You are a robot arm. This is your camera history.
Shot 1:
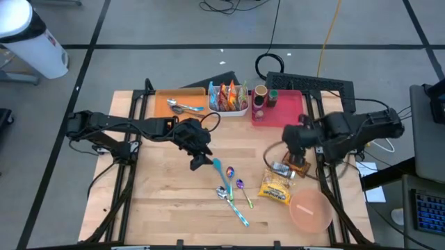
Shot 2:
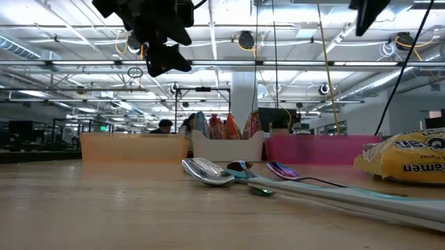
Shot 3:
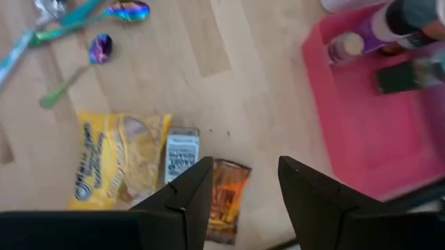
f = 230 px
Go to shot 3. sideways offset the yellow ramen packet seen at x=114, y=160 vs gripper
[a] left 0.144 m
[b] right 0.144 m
a
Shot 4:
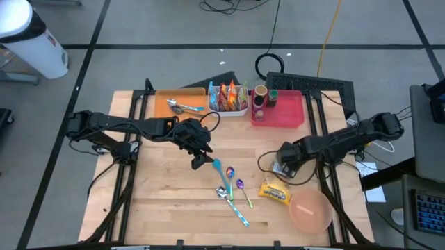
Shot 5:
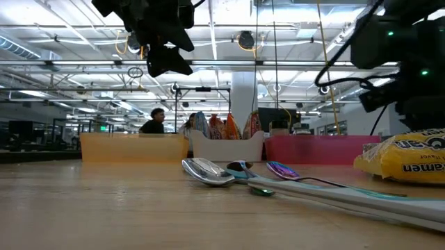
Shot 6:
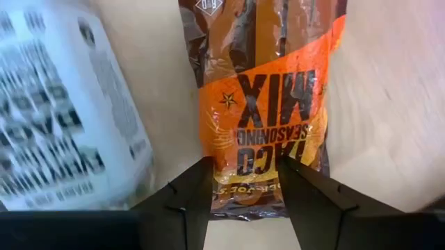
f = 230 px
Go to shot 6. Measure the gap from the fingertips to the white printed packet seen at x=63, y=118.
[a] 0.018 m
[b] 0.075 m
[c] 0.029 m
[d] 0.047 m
b
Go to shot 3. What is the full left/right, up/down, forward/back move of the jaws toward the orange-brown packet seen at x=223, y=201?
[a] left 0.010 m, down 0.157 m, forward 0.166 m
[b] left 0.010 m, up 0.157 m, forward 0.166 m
a
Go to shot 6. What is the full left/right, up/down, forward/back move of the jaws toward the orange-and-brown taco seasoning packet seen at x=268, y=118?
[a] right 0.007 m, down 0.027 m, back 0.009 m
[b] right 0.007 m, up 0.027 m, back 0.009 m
b
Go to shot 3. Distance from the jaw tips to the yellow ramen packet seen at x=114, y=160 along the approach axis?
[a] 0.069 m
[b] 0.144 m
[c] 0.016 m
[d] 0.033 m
b
